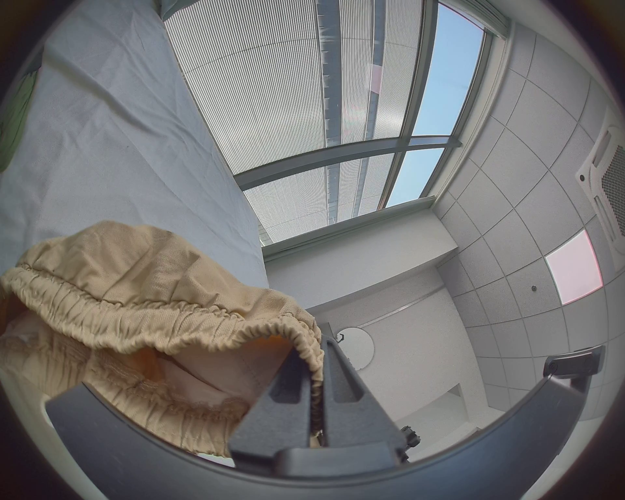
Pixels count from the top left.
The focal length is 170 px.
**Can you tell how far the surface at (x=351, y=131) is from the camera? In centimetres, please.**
125.5 cm

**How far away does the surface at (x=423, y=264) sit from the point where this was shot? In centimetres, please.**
213.5 cm

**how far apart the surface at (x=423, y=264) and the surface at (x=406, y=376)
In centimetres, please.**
182.6 cm

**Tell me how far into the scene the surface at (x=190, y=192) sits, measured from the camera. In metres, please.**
0.502 m

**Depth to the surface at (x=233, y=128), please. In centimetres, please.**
93.2 cm

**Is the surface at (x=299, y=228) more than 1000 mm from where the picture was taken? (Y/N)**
Y

